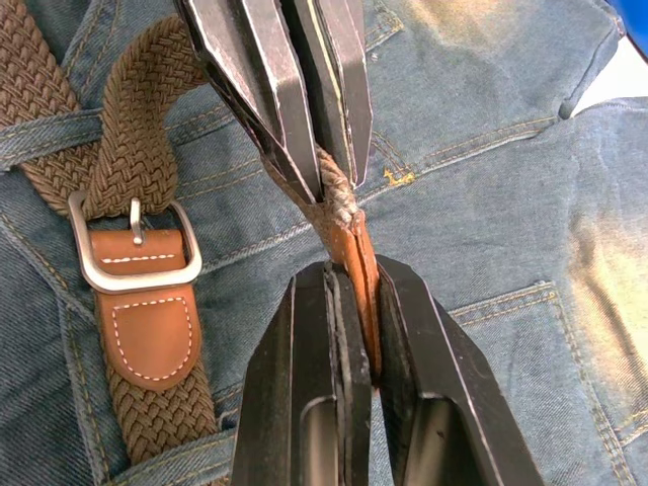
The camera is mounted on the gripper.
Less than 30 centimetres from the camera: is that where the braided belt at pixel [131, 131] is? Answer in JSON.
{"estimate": true}
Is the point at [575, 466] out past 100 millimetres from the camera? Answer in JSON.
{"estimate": true}
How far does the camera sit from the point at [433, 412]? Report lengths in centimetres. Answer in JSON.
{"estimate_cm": 6.0}
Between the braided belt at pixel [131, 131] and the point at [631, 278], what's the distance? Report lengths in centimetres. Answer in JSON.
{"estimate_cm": 30.3}
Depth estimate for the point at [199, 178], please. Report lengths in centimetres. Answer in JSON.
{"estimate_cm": 16.6}
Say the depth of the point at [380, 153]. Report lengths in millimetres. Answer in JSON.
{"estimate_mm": 213}
